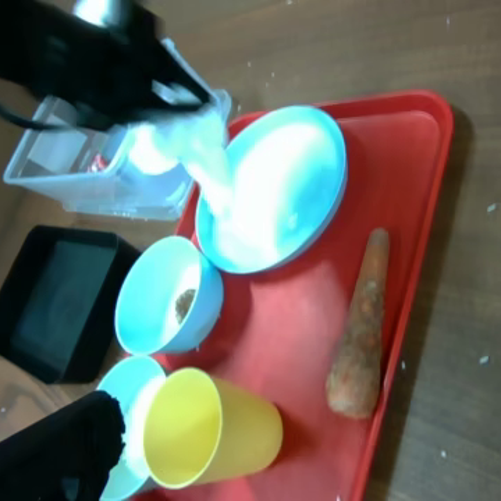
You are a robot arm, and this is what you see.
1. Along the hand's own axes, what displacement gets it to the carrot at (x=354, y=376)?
2.4 cm right, 13.2 cm down, 16.8 cm forward
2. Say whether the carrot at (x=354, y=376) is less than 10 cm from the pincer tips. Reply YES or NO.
NO
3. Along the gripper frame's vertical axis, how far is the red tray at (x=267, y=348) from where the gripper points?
17.0 cm down
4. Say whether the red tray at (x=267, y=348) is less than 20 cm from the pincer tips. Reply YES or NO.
NO
